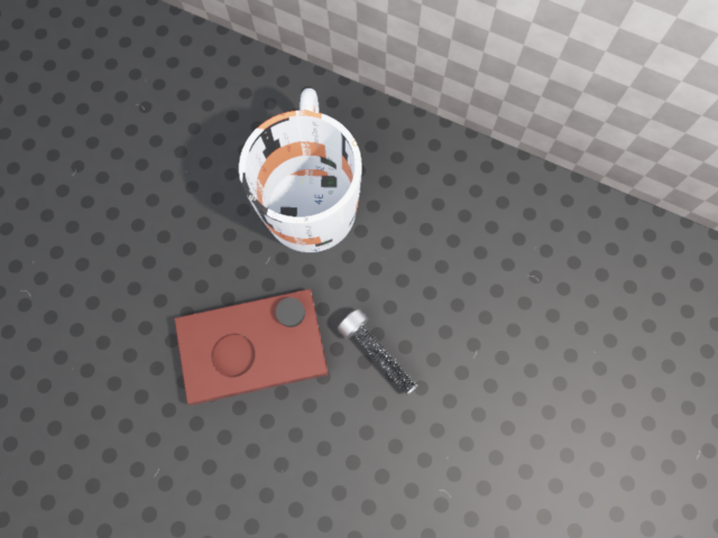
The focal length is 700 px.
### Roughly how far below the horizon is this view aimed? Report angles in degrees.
74

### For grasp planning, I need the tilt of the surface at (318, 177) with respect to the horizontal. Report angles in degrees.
0

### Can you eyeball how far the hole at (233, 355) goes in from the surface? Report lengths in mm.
6

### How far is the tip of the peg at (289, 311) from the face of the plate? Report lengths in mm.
8

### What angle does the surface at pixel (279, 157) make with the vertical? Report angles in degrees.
4

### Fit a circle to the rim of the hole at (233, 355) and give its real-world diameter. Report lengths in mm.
32

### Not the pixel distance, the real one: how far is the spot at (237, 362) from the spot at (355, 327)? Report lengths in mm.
91

